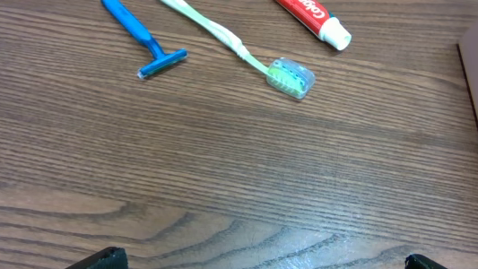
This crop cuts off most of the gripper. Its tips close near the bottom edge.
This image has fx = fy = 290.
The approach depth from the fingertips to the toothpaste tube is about 210 millimeters.
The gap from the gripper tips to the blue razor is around 192 millimeters.
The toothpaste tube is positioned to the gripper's right.
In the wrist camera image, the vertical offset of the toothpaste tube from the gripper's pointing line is 64 millimeters up.
